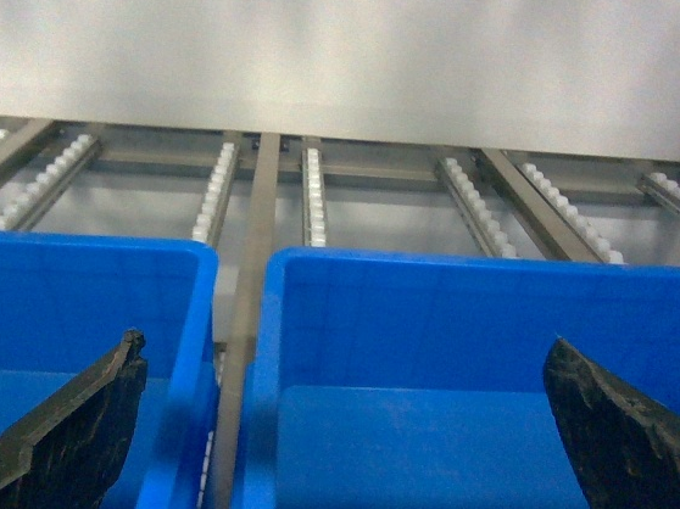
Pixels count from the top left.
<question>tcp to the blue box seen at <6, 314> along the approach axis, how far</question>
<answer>26.0 cm</answer>
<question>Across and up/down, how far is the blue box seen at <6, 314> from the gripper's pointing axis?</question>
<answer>Left by 26.5 cm, then down by 19.1 cm</answer>
